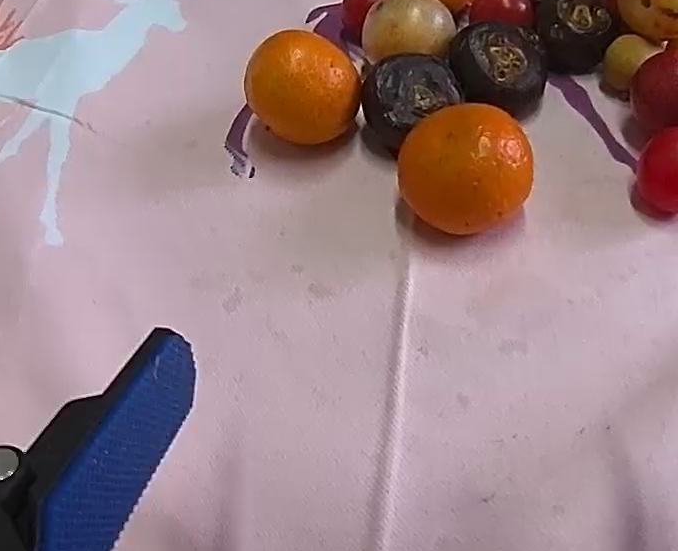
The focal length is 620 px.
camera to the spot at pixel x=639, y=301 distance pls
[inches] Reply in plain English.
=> That's 7.3 inches.
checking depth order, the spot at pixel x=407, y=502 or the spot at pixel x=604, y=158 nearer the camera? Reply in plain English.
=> The spot at pixel x=407, y=502 is closest.
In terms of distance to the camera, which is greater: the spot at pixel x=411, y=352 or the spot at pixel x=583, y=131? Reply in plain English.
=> The spot at pixel x=583, y=131 is farther.
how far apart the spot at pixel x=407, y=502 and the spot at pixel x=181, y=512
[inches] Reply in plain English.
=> I get 2.6 inches.
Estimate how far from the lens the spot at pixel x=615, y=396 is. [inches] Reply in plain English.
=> I'd estimate 6.7 inches.
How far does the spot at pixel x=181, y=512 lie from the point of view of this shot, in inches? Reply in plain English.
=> Roughly 6.8 inches.
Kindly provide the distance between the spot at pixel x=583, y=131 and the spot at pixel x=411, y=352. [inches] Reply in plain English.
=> approx 4.7 inches
